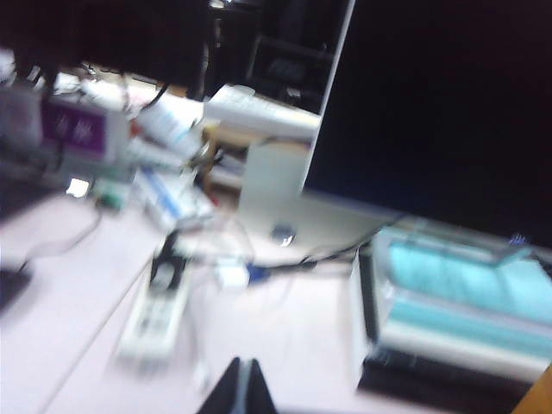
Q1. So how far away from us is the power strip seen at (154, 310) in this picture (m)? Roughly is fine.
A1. 0.46

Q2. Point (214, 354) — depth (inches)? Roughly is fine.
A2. 19

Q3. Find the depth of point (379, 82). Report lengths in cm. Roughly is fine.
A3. 39

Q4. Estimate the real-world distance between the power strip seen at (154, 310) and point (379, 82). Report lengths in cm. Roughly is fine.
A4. 36

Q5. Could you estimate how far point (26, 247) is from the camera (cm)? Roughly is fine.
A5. 56

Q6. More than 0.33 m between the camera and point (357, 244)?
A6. Yep.

